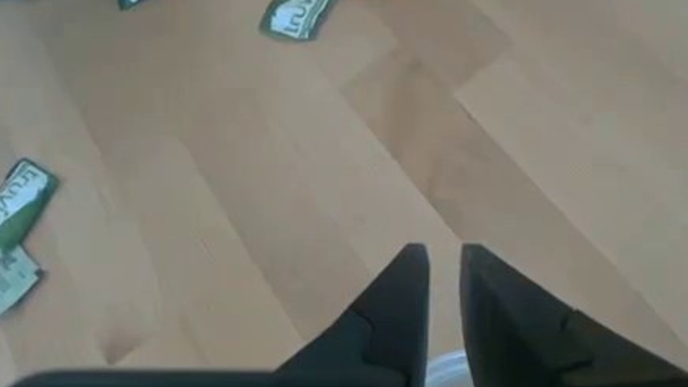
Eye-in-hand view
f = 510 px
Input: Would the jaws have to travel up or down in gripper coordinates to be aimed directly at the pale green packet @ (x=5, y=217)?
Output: Down
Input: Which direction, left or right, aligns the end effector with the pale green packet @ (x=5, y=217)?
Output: Left
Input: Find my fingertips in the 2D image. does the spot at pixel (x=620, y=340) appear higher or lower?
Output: Lower
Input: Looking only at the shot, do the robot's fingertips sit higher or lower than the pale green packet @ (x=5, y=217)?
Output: Lower
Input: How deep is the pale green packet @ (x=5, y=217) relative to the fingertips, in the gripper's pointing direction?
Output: 18.5 cm
